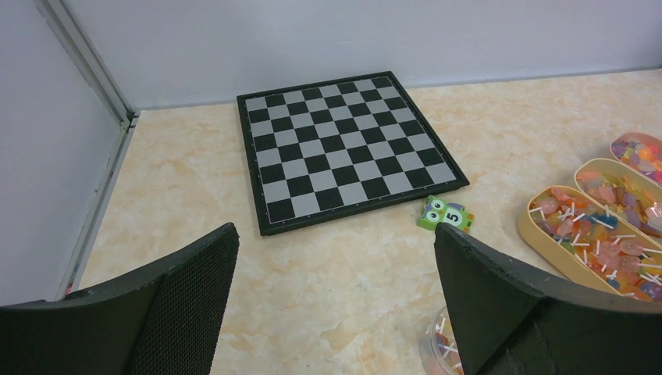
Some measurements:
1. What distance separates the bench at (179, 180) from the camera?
0.541m
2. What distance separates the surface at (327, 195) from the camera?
0.495m
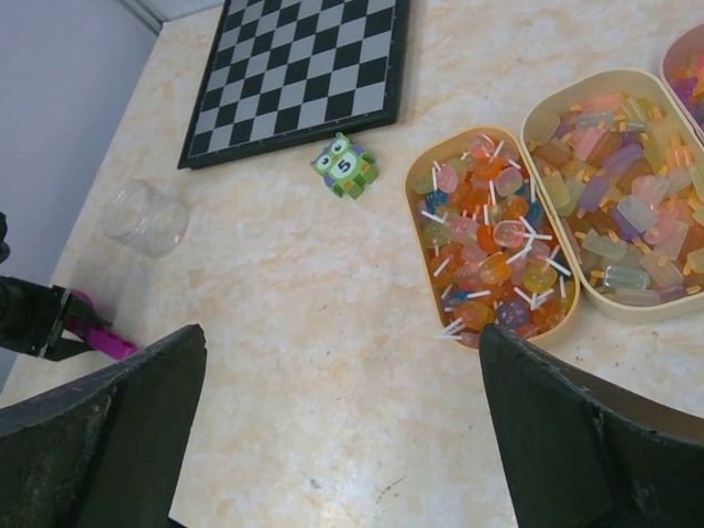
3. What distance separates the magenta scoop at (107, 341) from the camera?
0.563m
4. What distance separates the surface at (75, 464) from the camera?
0.077m
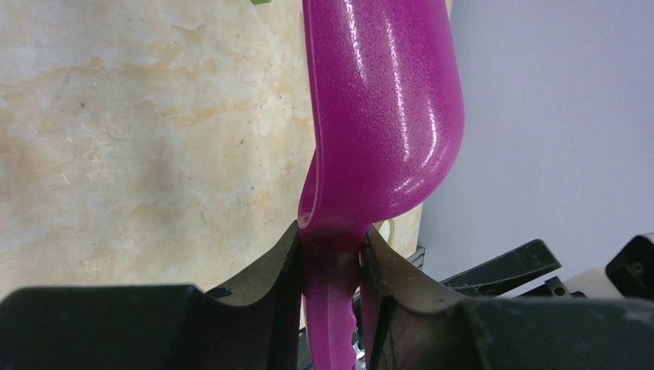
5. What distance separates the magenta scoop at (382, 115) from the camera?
0.096m
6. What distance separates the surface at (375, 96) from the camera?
0.095m
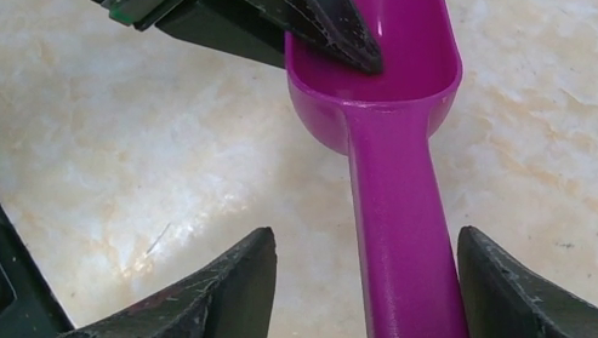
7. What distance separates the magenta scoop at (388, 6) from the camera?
0.220m
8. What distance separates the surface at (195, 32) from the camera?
0.185m
